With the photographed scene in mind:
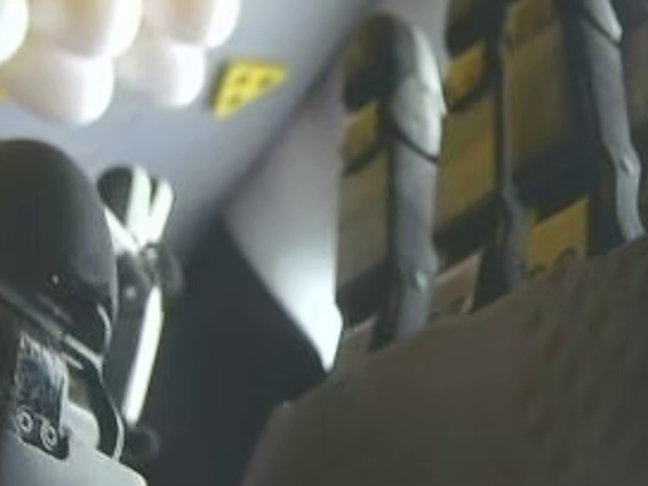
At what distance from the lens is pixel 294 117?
1.978 feet

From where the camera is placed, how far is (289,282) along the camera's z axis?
684 millimetres

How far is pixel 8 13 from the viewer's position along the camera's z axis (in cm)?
25.5

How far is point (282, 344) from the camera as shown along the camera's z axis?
74.3 centimetres

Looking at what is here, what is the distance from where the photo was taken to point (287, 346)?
742mm

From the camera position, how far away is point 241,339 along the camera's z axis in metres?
0.794

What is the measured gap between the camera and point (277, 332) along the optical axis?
742mm

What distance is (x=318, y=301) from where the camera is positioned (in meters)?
0.661

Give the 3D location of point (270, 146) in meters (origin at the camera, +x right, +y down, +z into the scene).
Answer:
(-0.042, -0.077, 0.629)

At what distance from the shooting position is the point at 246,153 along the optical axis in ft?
2.028
